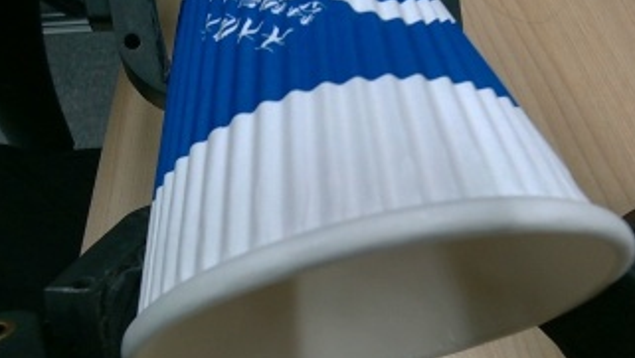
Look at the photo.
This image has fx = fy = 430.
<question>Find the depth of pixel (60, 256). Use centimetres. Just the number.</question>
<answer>22.0</answer>
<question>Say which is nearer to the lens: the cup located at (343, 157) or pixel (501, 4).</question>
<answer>cup located at (343, 157)</answer>
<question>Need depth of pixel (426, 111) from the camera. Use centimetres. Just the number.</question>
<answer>4.7</answer>
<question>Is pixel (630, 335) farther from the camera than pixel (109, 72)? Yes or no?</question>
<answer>no</answer>
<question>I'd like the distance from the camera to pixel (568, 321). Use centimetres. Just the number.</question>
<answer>7.5</answer>
